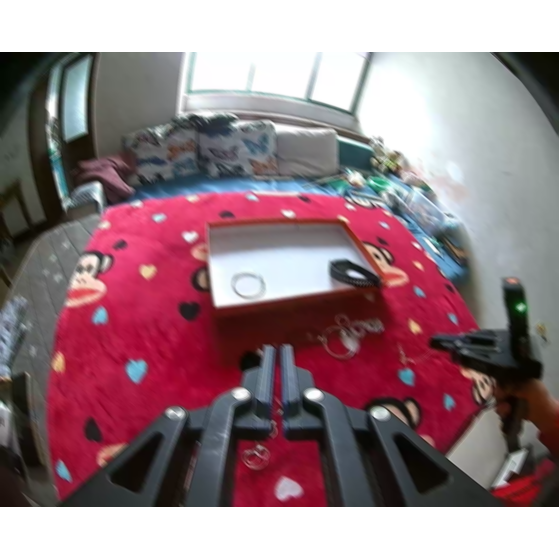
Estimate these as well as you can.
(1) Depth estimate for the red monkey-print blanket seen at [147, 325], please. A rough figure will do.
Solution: That's 26 cm.
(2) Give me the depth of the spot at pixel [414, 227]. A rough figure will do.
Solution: The spot at pixel [414, 227] sits about 134 cm away.
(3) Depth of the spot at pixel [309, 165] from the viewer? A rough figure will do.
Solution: Looks like 154 cm.
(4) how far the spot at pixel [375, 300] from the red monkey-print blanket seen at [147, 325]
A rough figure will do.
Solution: Estimated: 38 cm.
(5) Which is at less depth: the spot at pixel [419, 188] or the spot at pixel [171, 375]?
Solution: The spot at pixel [171, 375] is closer.
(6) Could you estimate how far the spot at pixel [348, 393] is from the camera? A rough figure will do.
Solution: Maybe 26 cm.
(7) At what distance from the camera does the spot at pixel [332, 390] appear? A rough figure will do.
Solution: 26 cm from the camera.
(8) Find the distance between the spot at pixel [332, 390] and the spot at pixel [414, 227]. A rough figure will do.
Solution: roughly 157 cm
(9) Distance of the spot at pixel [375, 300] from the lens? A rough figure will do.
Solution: Close to 37 cm.
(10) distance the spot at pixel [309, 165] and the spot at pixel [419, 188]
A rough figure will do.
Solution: That's roughly 98 cm.
